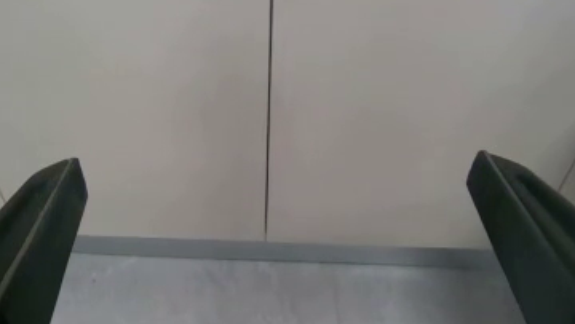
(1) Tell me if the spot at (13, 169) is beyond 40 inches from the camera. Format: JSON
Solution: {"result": false}
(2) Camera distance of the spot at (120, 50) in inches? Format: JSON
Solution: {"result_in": 24.2}
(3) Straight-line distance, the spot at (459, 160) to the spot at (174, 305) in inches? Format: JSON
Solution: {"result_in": 20.7}
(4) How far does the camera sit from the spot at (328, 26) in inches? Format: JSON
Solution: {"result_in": 23.5}
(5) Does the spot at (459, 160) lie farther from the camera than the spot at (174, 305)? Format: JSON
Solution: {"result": false}
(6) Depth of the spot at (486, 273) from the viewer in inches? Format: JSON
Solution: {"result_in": 38.0}
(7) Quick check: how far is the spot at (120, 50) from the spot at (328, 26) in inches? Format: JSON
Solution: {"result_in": 9.6}
